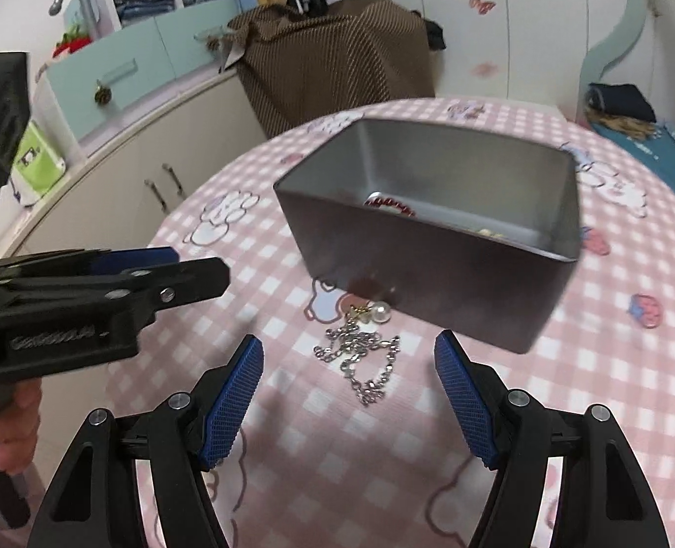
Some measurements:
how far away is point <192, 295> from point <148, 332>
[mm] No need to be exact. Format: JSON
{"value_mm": 115}

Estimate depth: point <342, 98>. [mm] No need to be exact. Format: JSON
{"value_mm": 772}

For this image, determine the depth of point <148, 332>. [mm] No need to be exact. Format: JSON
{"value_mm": 196}

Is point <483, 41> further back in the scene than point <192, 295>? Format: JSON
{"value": true}

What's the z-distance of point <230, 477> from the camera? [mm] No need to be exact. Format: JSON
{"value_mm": 119}

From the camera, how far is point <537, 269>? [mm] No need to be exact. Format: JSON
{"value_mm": 92}

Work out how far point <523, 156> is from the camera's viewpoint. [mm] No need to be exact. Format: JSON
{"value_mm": 144}

